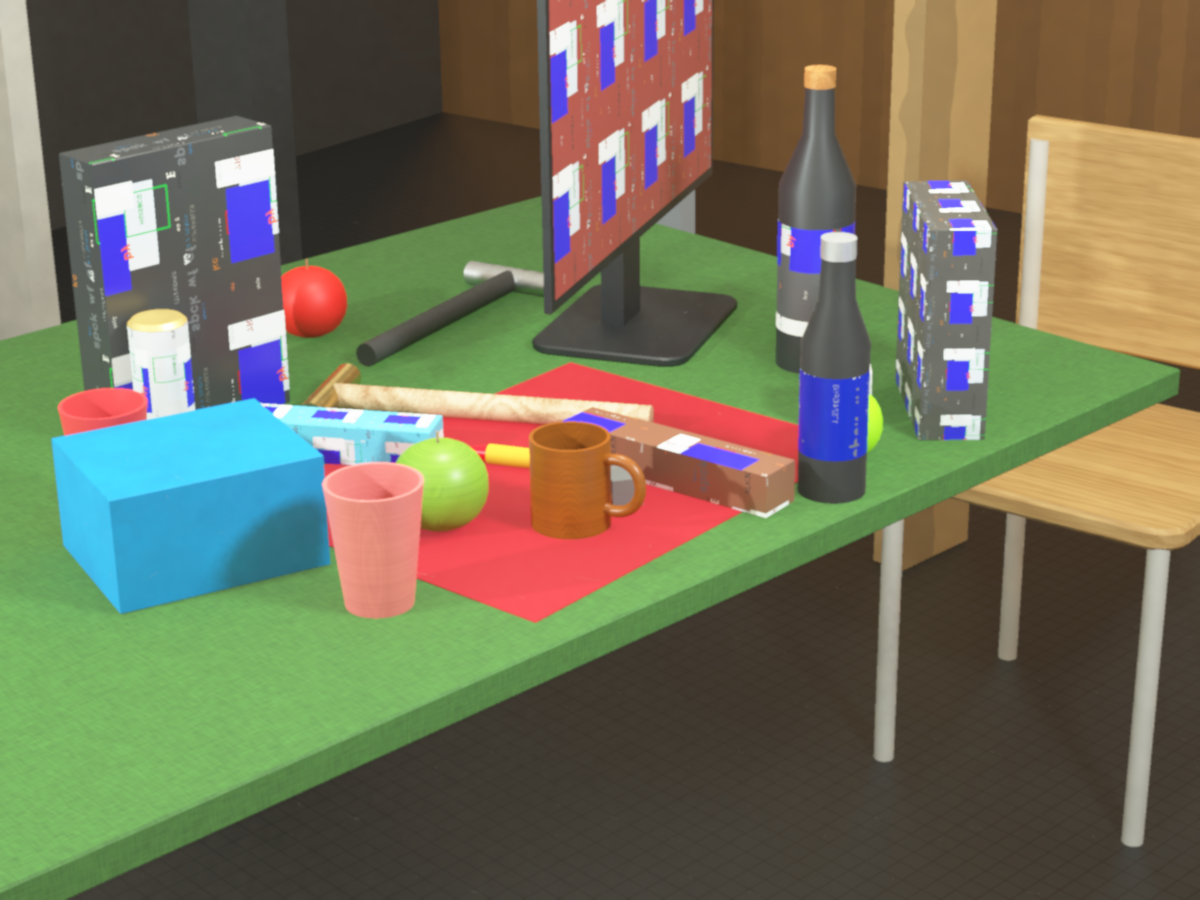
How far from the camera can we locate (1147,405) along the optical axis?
220.5cm

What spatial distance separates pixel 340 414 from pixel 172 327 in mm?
171

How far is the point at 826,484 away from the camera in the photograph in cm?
192.3

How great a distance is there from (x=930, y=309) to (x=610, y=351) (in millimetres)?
386

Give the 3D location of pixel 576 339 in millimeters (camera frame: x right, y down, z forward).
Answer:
(-24, -114, 2303)

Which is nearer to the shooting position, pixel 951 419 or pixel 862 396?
pixel 862 396

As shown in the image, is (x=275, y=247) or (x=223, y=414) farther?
(x=275, y=247)

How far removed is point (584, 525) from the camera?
186.1 cm

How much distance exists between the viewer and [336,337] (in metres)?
2.348

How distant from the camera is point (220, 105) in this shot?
11.311 feet

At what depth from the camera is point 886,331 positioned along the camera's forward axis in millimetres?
2345

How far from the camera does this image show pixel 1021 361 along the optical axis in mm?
2255

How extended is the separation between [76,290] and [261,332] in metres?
0.185

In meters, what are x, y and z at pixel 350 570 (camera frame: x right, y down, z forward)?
(-0.193, 0.093, 1.720)

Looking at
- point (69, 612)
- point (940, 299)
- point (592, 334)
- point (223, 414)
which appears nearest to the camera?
point (69, 612)

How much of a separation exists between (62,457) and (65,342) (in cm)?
56.4

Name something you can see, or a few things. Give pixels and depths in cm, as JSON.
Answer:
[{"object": "bottle", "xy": [809, 213], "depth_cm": 216.4}, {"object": "hammer", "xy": [453, 308], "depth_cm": 236.8}]

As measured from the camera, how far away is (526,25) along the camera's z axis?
6.498 metres
